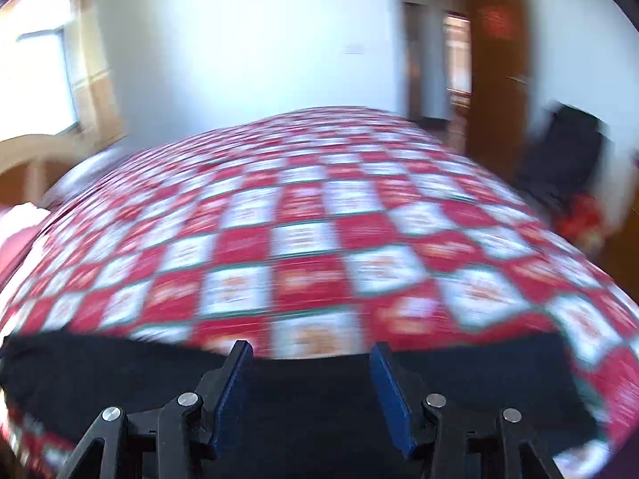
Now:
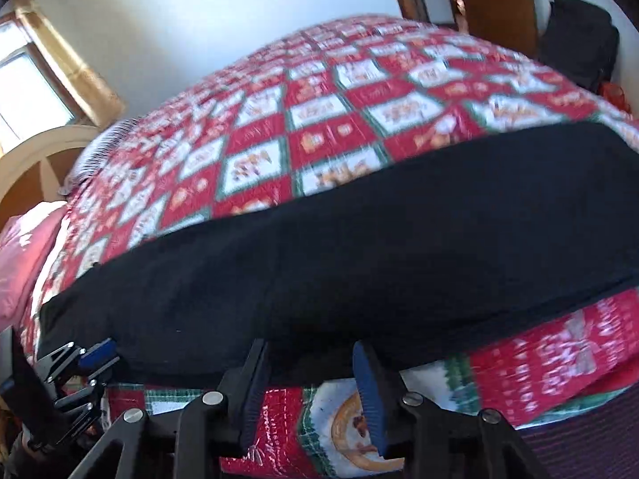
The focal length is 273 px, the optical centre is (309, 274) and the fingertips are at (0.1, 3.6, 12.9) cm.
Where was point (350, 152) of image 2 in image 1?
[325, 309]
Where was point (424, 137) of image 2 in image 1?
[395, 311]
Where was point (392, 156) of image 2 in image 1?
[363, 327]
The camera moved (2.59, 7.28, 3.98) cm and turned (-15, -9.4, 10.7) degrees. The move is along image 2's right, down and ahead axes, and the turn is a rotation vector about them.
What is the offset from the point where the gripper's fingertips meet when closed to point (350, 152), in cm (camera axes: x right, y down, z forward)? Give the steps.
In image 1: (325, 309)
Lens distortion: too large to triangulate
Depth ≈ 24.6 cm
Right of the camera ≈ 4.0 cm
Down from the camera ≈ -11.9 cm
Offset = (right, down, depth) − fingertips = (4.0, -11.9, 24.6) − (0.1, 3.6, 12.9) = (3.9, -15.5, 11.7) cm
Between the fingers? no
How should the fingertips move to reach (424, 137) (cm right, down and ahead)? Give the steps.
In image 1: (395, 311)
Lens distortion: too large to triangulate
Depth ≈ 20.8 cm
Right of the camera ≈ 10.4 cm
Down from the camera ≈ -12.4 cm
Offset = (right, down, depth) − fingertips = (10.4, -12.4, 20.8) − (0.1, 3.6, 12.9) = (10.3, -16.0, 7.9) cm
Between the fingers? no
